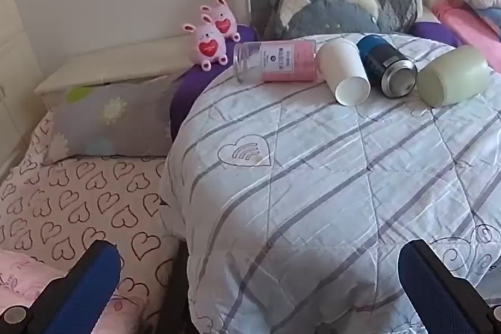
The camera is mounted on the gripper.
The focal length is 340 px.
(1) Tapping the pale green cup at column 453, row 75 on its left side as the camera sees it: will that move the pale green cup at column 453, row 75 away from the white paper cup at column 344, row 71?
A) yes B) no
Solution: A) yes
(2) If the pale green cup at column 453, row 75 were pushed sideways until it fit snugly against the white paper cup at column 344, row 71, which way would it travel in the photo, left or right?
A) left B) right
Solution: A) left
